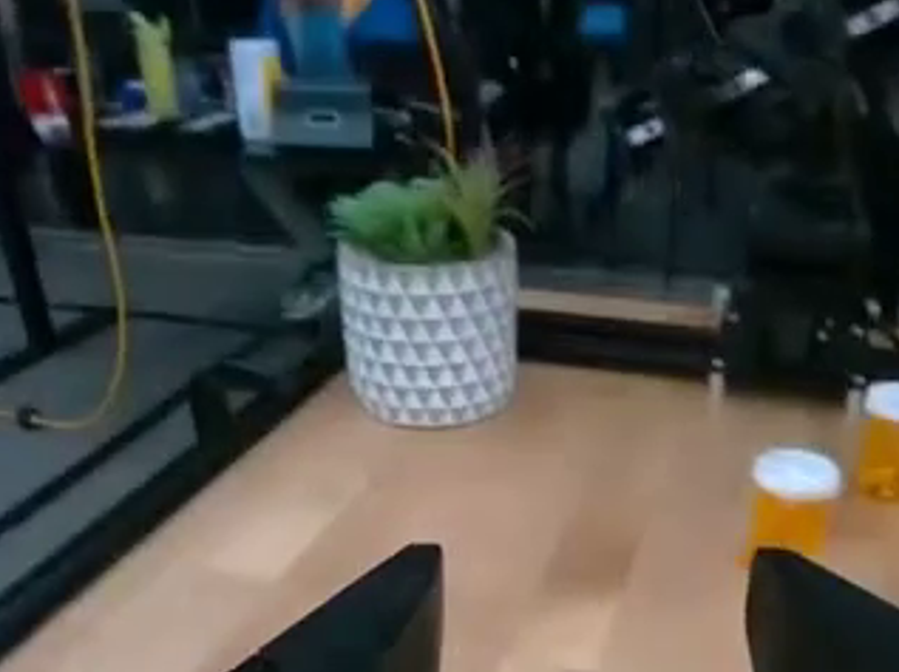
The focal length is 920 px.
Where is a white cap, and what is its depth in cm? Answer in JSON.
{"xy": [795, 472], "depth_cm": 50.7}
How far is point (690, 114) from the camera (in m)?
0.551
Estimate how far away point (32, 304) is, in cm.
276.3
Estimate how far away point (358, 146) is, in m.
1.967
